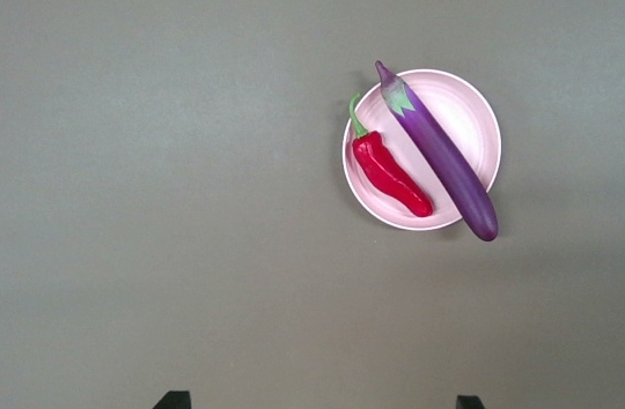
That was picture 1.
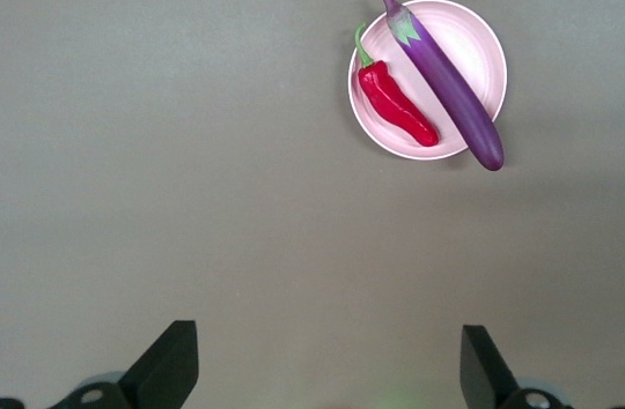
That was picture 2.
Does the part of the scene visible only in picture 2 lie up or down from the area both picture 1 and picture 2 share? Down.
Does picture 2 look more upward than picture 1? No.
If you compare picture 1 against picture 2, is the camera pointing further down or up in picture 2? Down.
